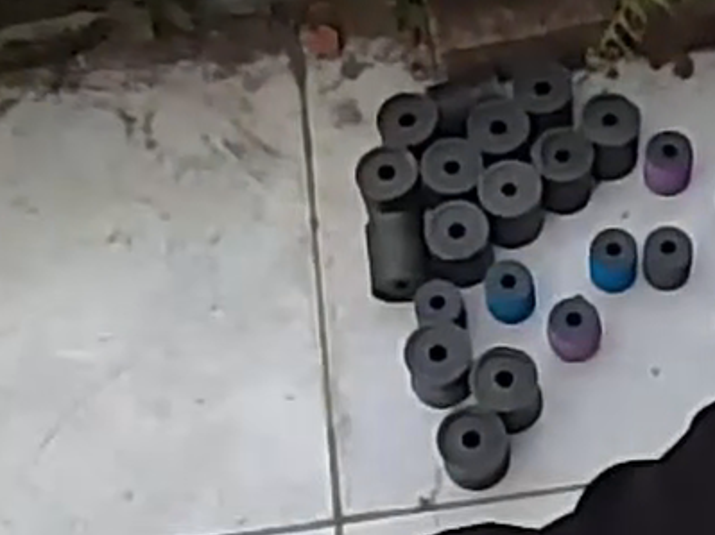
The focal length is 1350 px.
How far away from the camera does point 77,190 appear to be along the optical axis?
1.035m

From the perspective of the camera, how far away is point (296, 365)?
0.939 m

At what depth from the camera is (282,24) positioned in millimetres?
1081

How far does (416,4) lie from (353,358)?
0.893 ft

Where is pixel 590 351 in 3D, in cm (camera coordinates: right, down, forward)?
(15.7, 5.7, 89.7)

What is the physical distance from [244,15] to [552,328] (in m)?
0.369

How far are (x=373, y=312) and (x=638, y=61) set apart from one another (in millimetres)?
274

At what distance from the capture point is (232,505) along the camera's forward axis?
0.902 metres

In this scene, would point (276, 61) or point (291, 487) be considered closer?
point (291, 487)

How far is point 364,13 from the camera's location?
3.554 ft

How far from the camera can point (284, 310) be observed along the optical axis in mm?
954

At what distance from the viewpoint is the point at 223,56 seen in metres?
1.080

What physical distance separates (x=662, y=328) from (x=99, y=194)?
42.6 cm

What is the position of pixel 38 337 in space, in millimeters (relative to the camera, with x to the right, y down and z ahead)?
(-221, 49, 981)

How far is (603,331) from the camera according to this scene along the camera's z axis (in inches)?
36.34

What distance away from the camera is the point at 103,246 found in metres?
1.012

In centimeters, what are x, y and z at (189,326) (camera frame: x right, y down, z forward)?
(-11.6, 4.2, 96.8)

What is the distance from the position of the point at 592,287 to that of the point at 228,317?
25.6cm

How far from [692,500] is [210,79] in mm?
756
